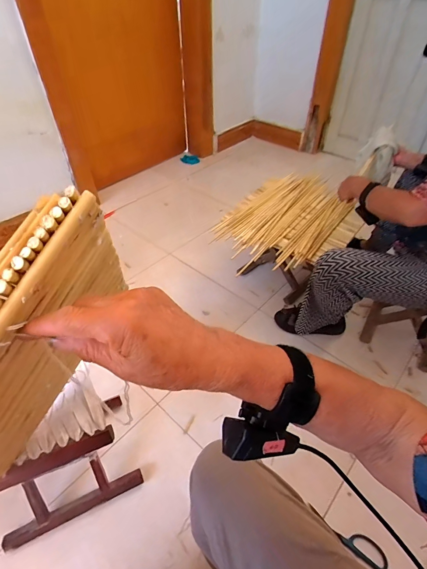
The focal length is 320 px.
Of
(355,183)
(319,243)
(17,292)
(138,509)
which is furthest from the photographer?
(319,243)

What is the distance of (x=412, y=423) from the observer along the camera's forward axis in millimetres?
270

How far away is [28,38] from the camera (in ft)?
3.58

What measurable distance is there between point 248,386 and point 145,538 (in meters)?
0.69

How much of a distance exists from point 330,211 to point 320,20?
106.0 centimetres

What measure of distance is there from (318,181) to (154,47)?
3.308 ft

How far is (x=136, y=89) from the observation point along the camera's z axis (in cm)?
153.4

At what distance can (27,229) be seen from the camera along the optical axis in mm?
209

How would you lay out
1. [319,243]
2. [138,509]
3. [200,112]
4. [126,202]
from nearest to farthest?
[138,509], [319,243], [126,202], [200,112]

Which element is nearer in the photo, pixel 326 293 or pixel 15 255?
pixel 15 255

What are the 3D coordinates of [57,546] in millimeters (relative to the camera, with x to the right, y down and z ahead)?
(-336, 565, 689)

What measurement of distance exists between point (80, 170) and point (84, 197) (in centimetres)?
146.4

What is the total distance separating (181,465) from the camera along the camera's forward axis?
32.53 inches

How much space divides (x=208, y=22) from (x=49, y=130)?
2.914ft

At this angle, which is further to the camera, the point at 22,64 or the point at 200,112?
the point at 200,112

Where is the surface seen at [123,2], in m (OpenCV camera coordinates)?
(-0.368, -1.148, 1.307)

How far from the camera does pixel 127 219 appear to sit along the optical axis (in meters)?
1.59

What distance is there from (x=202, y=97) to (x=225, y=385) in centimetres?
181.2

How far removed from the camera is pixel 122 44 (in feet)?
4.59

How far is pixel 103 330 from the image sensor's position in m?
0.21

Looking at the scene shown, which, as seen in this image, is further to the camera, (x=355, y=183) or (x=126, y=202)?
(x=126, y=202)

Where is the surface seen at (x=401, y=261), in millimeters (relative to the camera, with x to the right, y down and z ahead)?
(430, -53, 732)

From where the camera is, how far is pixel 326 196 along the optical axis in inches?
47.23
